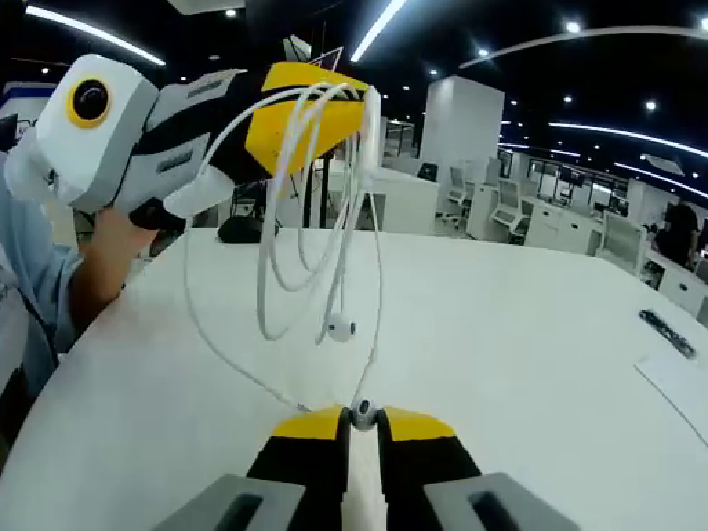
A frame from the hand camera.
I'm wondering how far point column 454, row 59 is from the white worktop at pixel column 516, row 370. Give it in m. ~4.87 m
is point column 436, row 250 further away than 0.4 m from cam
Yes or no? Yes
